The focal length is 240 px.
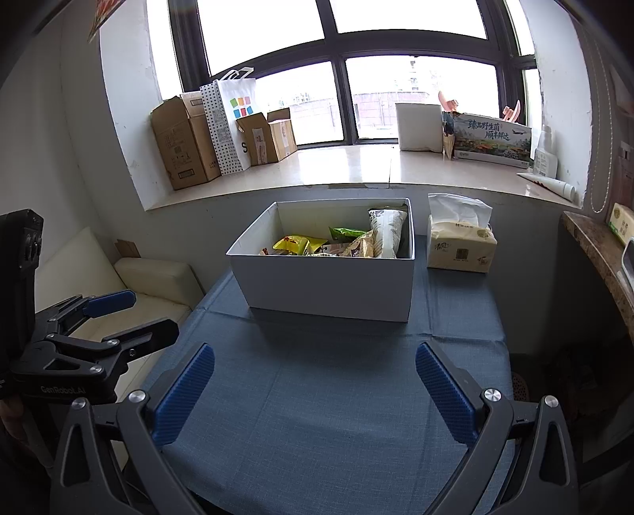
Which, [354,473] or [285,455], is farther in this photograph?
[285,455]

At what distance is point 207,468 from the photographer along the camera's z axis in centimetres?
21.8

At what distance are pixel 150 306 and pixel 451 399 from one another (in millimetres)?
1180

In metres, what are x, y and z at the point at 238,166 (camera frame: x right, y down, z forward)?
(-0.286, -0.419, 0.855)

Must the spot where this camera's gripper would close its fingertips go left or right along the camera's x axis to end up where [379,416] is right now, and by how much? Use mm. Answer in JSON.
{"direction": "right", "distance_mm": 81}

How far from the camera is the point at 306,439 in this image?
24.6cm

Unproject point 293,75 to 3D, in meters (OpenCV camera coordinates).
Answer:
(-0.082, -0.884, 0.817)

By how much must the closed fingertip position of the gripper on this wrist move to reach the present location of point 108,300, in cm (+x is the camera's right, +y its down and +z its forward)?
(-19.3, -1.2, 4.0)

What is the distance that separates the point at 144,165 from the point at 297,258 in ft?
2.938

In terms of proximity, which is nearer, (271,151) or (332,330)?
(332,330)

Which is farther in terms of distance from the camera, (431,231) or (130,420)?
(431,231)

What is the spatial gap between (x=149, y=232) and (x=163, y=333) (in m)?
0.989

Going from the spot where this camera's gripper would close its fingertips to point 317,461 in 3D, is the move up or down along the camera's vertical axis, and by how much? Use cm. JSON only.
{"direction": "down", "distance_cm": 17.9}

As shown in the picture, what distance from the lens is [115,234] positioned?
1.011 meters

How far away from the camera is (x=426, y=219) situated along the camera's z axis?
50.9 centimetres

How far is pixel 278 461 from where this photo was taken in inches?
8.88

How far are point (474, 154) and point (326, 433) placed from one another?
0.845 metres

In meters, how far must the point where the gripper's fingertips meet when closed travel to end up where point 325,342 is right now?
0.240

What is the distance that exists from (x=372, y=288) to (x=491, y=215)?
14.88 inches

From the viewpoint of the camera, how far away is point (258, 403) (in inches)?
11.57

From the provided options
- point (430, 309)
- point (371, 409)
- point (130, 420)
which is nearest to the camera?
point (130, 420)

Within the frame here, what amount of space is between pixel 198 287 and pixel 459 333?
38.03 inches

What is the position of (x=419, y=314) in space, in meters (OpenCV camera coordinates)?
(0.172, 0.065, 0.363)

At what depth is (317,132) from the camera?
0.985 meters

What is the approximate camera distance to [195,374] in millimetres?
84

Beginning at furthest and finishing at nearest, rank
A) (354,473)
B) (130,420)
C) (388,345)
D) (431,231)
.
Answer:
1. (431,231)
2. (388,345)
3. (354,473)
4. (130,420)

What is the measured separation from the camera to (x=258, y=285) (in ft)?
1.310
